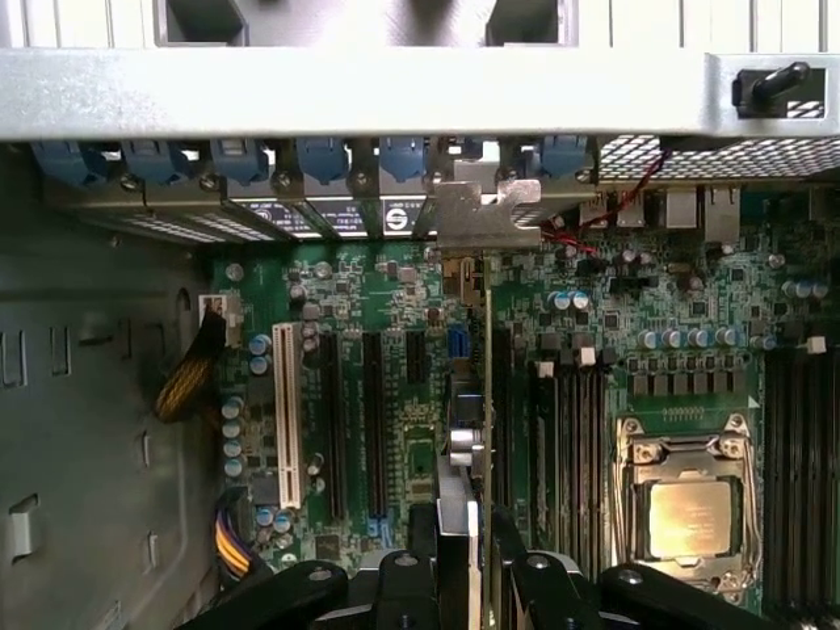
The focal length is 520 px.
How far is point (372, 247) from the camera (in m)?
0.249
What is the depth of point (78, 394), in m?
0.151
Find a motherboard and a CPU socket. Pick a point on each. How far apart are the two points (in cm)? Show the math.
Motherboard: pixel (663, 360), depth ≈ 25.9 cm
CPU socket: pixel (687, 511), depth ≈ 25.6 cm
Gap in the image plane ≈ 7.6 cm
Depth gap = 25.9 - 25.6 = 0.3 cm
Total distance = sqrt(gap in the image plane^2 + depth gap^2) = sqrt(7.6^2 + 0.3^2) = 7.6 cm
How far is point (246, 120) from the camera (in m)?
0.096
